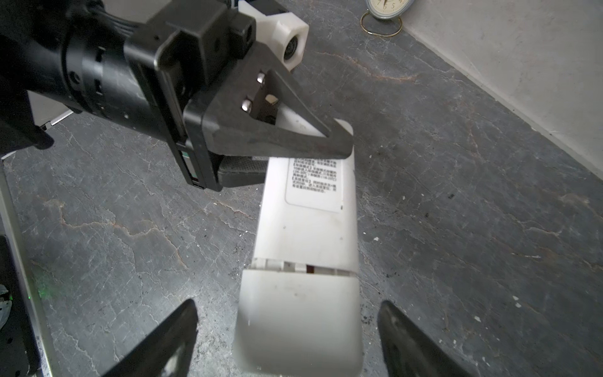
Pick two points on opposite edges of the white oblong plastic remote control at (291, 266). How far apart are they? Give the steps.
Physical size: about 5.2 cm
Opposite edges: (247, 268), (358, 264)
Apparent size = sqrt((358 - 247)^2 + (268 - 264)^2) = 111 px
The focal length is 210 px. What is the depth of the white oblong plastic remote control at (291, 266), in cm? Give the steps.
Distance = focal length * physical size / apparent size = 210 * 5.2 / 111 = 9.8 cm
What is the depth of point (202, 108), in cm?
9.5
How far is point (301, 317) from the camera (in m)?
0.087
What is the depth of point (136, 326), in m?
0.270
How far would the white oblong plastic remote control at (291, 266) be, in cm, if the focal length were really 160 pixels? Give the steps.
Distance = focal length * physical size / apparent size = 160 * 5.2 / 111 = 7.5 cm
